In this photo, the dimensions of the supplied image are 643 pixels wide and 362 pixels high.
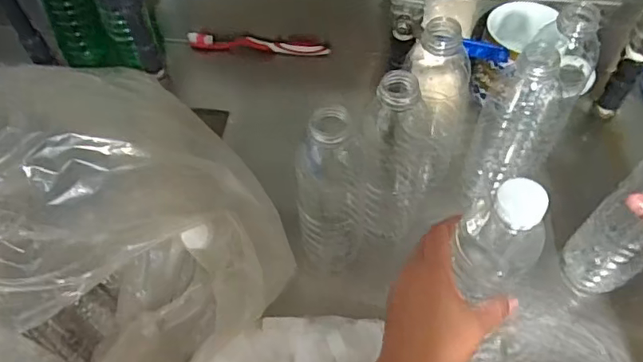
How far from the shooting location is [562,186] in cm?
67.6

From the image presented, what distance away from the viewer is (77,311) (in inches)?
30.92

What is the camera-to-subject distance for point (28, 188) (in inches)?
16.96

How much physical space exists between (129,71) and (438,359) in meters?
0.45

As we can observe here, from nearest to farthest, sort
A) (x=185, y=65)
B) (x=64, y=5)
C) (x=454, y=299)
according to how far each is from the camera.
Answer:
(x=454, y=299), (x=64, y=5), (x=185, y=65)

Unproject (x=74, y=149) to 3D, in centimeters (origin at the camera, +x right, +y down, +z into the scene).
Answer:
(-20.5, -2.6, 44.2)

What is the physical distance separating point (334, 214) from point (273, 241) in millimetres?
76

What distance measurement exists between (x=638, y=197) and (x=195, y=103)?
60.5cm

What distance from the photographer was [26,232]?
1.447 ft

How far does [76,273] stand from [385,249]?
0.977 feet

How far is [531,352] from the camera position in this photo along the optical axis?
48.5 centimetres

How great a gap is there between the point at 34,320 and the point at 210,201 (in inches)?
7.05

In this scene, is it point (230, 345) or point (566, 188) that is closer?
point (230, 345)

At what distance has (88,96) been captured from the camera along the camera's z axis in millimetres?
481

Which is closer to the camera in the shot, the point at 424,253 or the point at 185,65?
the point at 424,253

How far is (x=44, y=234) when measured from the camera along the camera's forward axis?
0.45m

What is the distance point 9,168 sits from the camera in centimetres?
42.4

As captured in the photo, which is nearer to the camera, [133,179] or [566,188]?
[133,179]

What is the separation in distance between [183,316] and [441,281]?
0.816 feet

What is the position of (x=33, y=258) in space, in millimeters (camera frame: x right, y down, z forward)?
(-260, 70, 480)

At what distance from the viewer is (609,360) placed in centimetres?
48.1

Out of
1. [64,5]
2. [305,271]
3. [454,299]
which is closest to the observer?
[454,299]

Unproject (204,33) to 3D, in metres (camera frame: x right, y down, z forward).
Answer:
(-0.161, -0.204, 0.732)
